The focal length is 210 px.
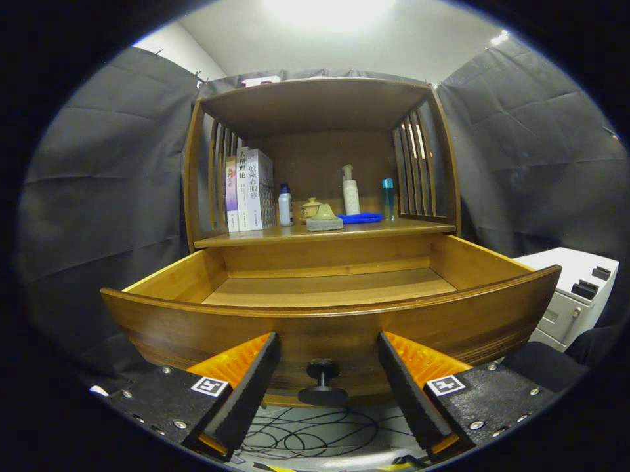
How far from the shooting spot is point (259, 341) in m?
0.125

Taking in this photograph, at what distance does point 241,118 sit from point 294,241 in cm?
45.6

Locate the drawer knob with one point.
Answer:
(323,379)

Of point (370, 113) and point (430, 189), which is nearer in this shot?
point (430, 189)

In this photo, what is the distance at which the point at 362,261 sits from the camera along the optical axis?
467 millimetres

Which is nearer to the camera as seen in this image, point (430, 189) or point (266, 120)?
point (430, 189)

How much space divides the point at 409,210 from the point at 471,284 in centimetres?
37.9

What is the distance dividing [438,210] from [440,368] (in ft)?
1.563

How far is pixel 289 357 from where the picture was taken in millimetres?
141

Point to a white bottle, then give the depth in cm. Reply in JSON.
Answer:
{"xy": [285, 206], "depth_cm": 60.6}

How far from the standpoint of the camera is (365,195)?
2.351 feet

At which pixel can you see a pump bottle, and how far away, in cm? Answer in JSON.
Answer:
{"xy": [351, 191], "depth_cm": 62.8}

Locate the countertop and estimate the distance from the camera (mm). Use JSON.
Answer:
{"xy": [360, 230], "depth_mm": 393}

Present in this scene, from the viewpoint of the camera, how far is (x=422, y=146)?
474 mm

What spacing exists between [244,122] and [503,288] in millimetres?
713

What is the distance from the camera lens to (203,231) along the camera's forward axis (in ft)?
1.472

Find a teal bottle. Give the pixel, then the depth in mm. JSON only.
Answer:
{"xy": [387, 196], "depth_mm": 621}

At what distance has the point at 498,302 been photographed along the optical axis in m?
0.126

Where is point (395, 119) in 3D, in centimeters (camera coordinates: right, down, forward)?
(24.7, -43.0, 55.3)

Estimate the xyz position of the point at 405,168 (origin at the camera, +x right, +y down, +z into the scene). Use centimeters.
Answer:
(27.6, -24.2, 59.2)

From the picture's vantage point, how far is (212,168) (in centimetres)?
47.2

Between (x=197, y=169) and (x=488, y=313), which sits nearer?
(x=488, y=313)
